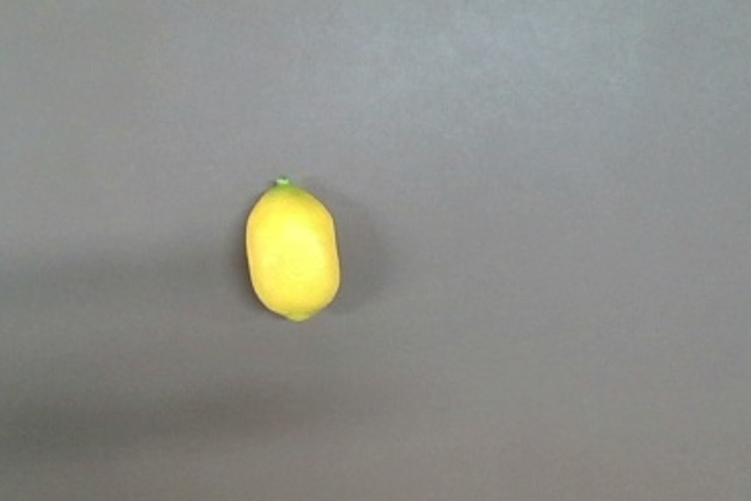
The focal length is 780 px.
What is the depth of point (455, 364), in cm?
57.5
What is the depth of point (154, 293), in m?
0.552
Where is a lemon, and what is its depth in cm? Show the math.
Location: (293, 251)
Edges: (283, 178), (300, 320)
Apparent size = sqrt((300 - 283)**2 + (320 - 178)**2) = 143 px
True size ~ 9.4 cm
Depth = focal length * true size / apparent size = 780 * 9.4 / 143 = 51.3 cm
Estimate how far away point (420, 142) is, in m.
0.532
